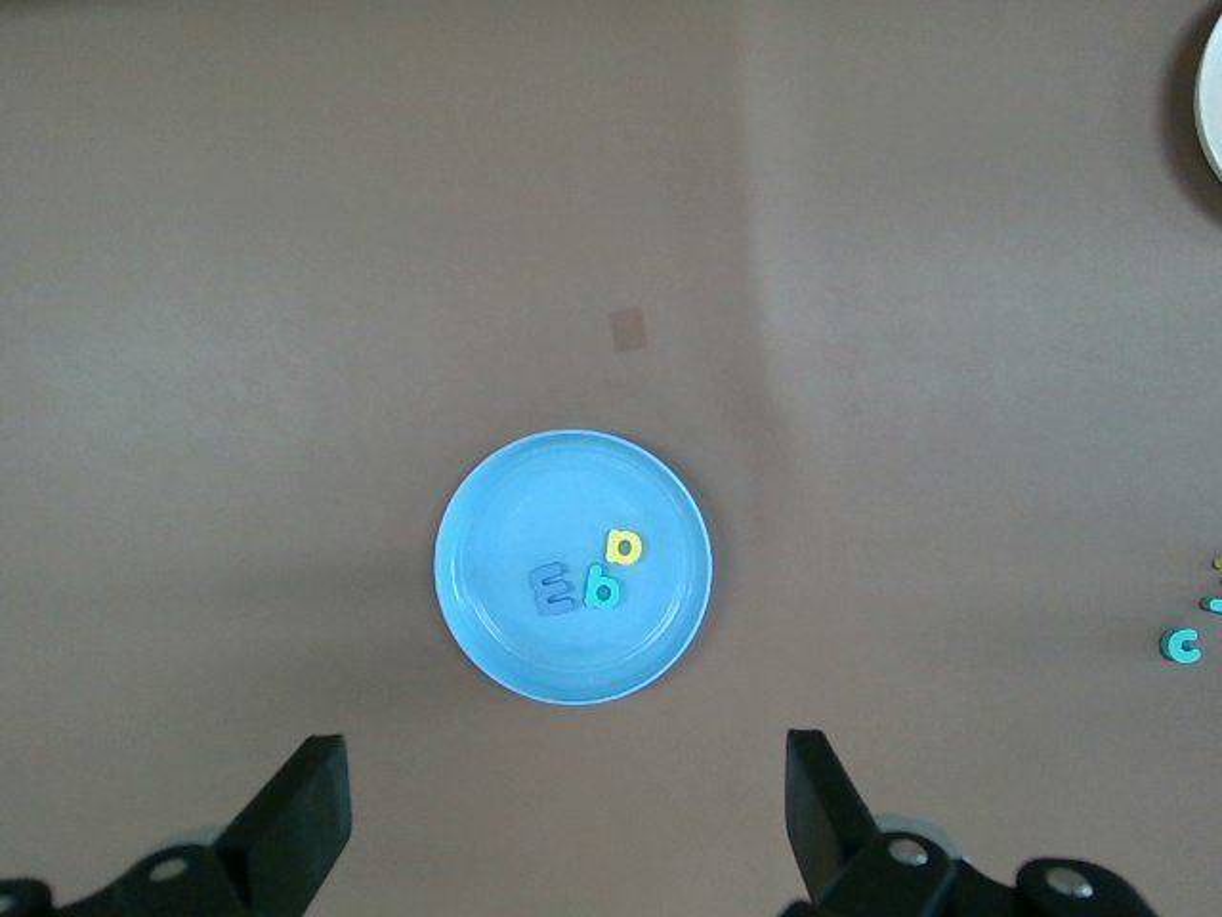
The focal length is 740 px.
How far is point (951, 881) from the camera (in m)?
0.098
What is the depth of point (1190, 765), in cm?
53.7
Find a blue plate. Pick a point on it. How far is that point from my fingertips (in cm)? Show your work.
Where the fingertips would meet: at (570, 746), depth ≈ 16.4 cm
Blue plate: at (575, 554), depth ≈ 54.5 cm
Ahead = object depth - fingertip depth = 54.5 - 16.4 = 38.1 cm
Right of the fingertips ≈ -2.0 cm
Down from the fingertips ≈ 0.2 cm
Total distance = √(ahead² + right² + down²) = √(38.1² + (-2.0)² + 0.2²) = 38.2 cm
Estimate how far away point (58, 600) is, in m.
0.565
